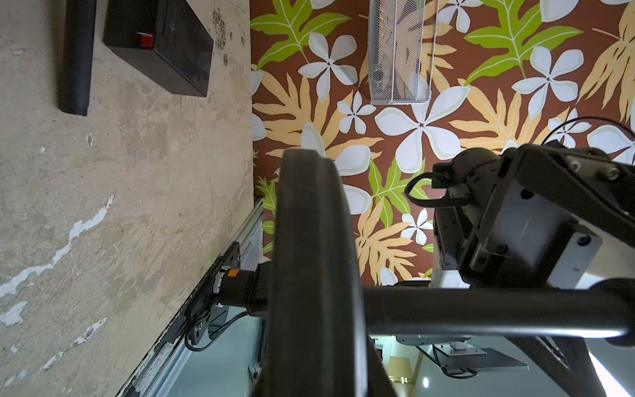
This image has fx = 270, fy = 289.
- The spot at pixel (192,173) or the spot at pixel (61,275), farther from camera?
A) the spot at pixel (61,275) B) the spot at pixel (192,173)
- B
- Is the spot at pixel (502,131) nearer the camera than the spot at pixel (224,293) is?
A) No B) Yes
- A
- is the spot at pixel (50,207) further away than 30cm from cam
A) Yes B) No
- B
- Which one is farther, camera-wise: the spot at pixel (362,356) or the spot at pixel (610,84)?
A) the spot at pixel (610,84) B) the spot at pixel (362,356)
- A
- Determine the distance from the spot at pixel (50,207) to the spot at pixel (192,173).
A) 20.0cm B) 38.9cm C) 75.7cm
- A
- Next, the distance between the spot at pixel (224,293) and the spot at pixel (610,84).
A) 30.8cm B) 93.2cm C) 53.6cm
- B
- The spot at pixel (502,131) to the spot at pixel (362,356), how far?
A) 75.5cm B) 132.4cm
- A
